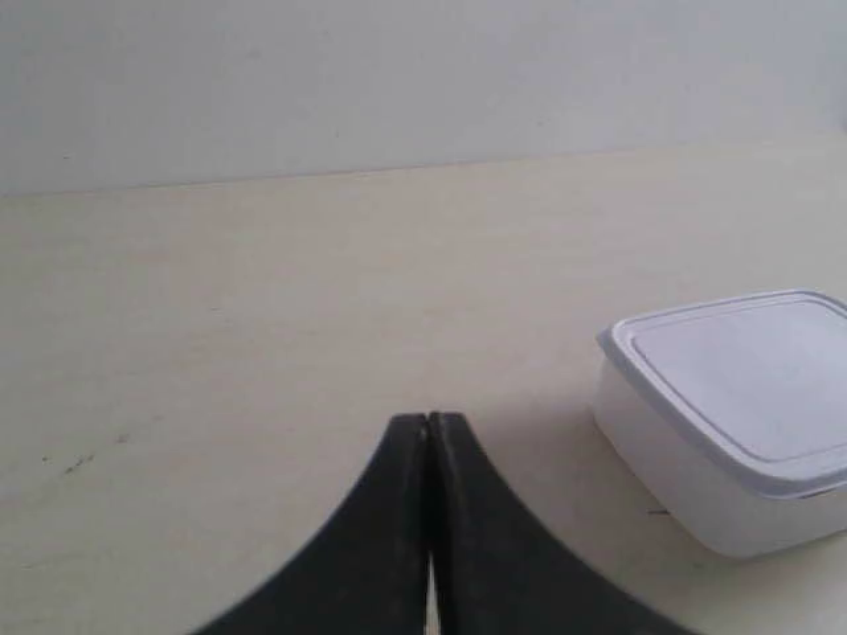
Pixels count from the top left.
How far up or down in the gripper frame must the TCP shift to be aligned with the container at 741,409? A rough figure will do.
4 inches down.
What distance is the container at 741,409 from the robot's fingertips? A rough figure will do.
Around 10 inches.
